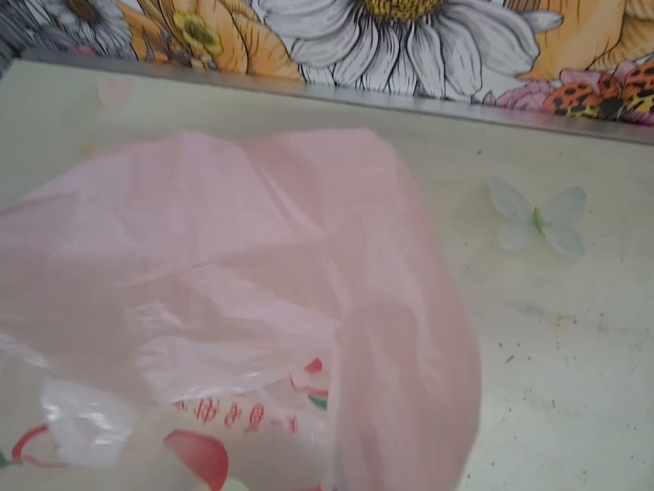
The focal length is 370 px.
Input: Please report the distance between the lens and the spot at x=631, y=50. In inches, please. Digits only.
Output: 13.8
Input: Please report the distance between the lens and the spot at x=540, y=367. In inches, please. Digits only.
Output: 13.0
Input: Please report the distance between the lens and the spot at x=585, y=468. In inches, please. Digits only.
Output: 11.6
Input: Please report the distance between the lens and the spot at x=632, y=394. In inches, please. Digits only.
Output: 12.1
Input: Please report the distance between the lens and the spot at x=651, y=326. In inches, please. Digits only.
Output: 12.7
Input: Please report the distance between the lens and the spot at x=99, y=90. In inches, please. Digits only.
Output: 22.3
